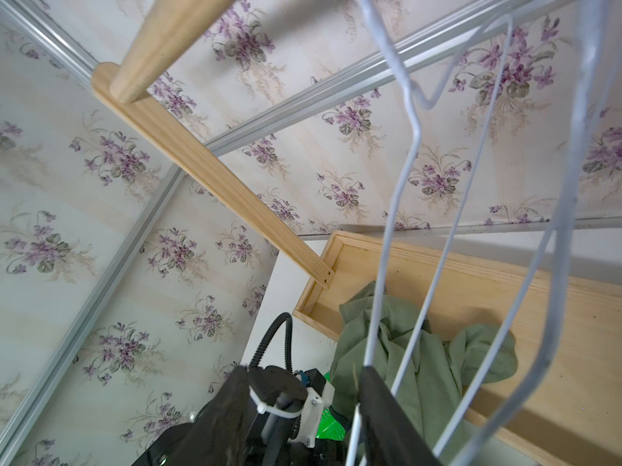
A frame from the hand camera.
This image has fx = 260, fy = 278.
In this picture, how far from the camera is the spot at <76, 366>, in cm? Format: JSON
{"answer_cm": 49.9}

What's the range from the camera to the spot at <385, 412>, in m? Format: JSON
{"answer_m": 0.071}

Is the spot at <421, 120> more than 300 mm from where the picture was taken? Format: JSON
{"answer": true}

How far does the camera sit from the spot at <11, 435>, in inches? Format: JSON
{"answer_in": 16.2}

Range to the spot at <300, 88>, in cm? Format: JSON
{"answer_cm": 45.6}

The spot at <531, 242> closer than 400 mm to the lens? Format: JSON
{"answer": false}

